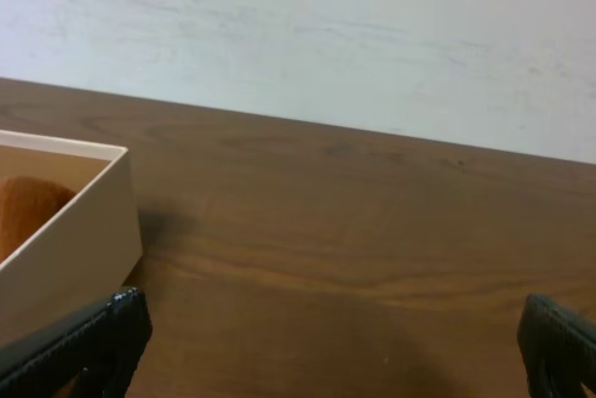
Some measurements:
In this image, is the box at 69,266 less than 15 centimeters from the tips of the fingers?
No

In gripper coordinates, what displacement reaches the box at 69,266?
Left: 14.9 centimeters, then down: 6.8 centimeters, then forward: 11.0 centimeters

